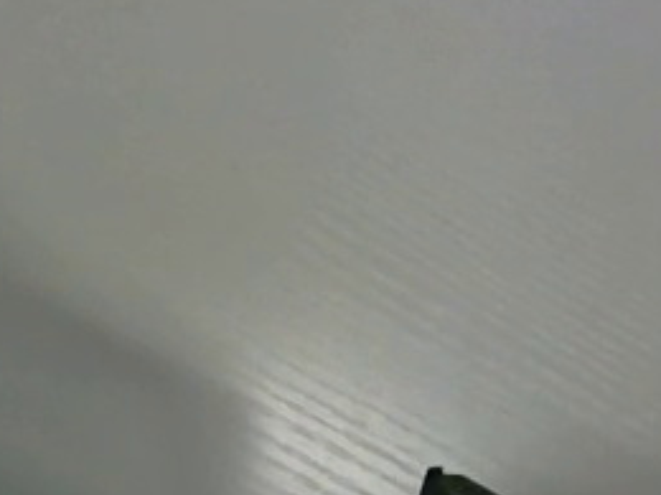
Operator: How far off is the point at x=268, y=158 from whoever took this picture?
1: 46.2 centimeters 2: 23.8 centimeters
Robot: 2
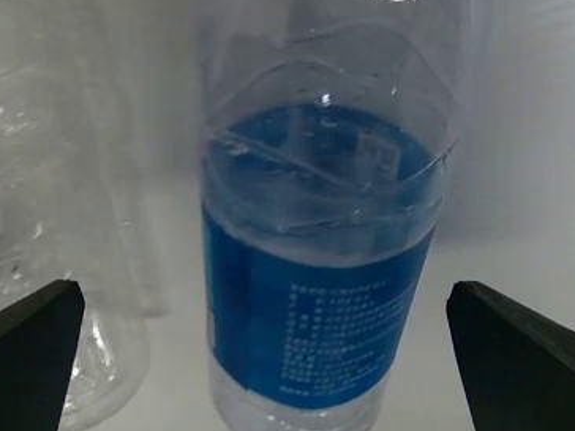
Operator: How far off is the point at x=360, y=7 from whoever took this picture?
1: 7.9 centimeters 2: 33.1 centimeters 3: 16.1 centimeters 4: 3.8 centimeters
Robot: 3
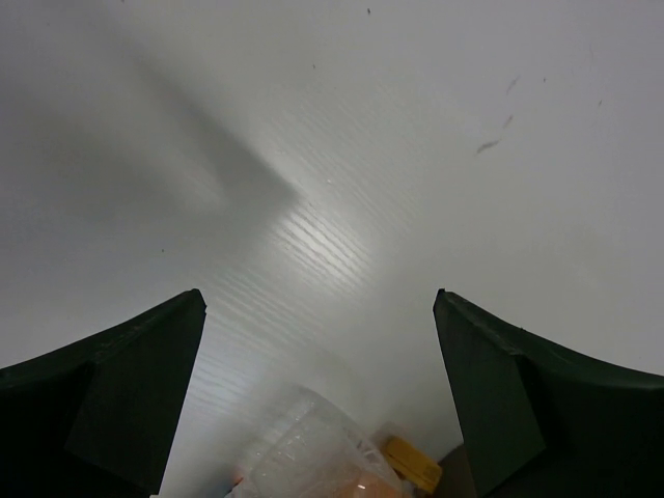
Operator: How far off is the point at x=221, y=200 from whoever took this picture?
1: 2.5 centimeters 2: 4.9 centimeters 3: 19.8 centimeters 4: 9.9 centimeters
Robot: 3
